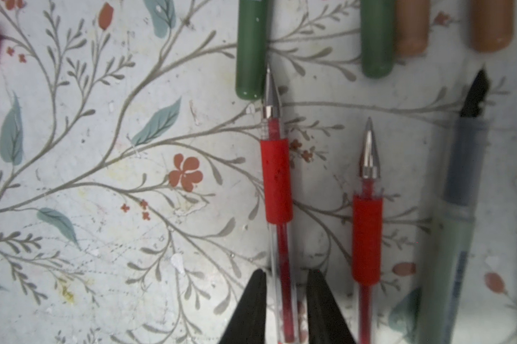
(1) In the tool frame, what's the up-or-down component of the offset to the uncapped red pens @ (276, 178) from the tool axis, in centimetres? Just the number. Use signs: + is down.
Solution: -3.9
(2) Tell me how far into the scene the uncapped red pens @ (276, 178) sits, measured from the camera. Give it in centimetres. Just the number.
Solution: 8.7
(3) how much do we shift the wrist sideways to center the fingers on the uncapped red pens @ (276, 178)
Give it in centimetres. Just the number. Positive means left.
Solution: 0.6
